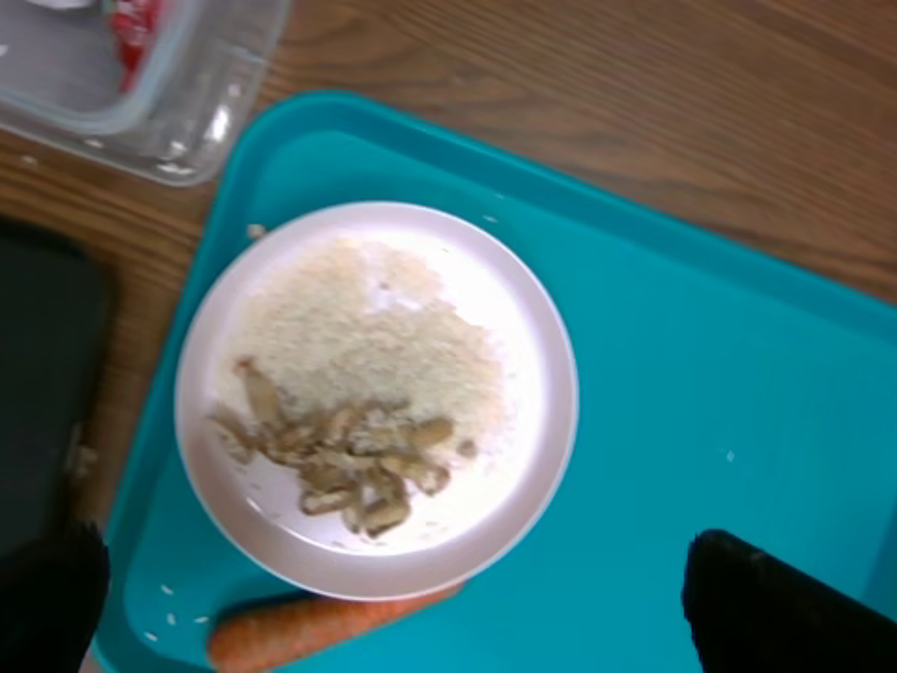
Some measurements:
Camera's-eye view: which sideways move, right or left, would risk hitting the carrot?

left

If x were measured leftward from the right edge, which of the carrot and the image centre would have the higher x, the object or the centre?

the object

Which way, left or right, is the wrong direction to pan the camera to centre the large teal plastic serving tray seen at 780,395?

left

